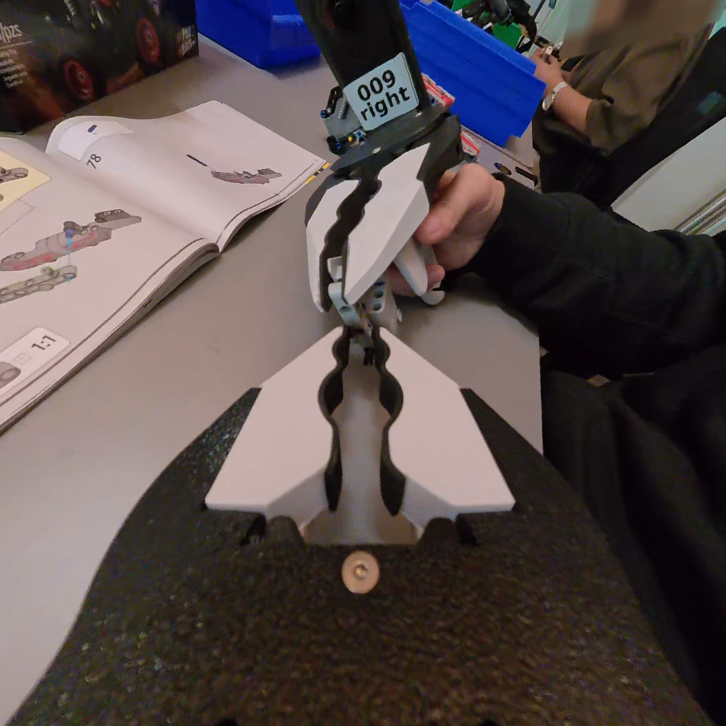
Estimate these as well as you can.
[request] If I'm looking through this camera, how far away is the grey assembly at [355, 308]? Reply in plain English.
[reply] The distance between the lens and the grey assembly at [355, 308] is 13.1 cm.
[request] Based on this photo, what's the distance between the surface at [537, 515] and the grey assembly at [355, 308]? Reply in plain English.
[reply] A string stretched from the surface at [537, 515] to the grey assembly at [355, 308] would measure 9.6 cm.
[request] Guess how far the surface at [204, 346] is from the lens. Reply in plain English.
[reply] The surface at [204, 346] is at a depth of 17.3 cm.
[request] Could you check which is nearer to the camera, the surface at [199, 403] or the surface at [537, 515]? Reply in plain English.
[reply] Out of the surface at [199, 403] and the surface at [537, 515], closest to the camera is the surface at [537, 515].
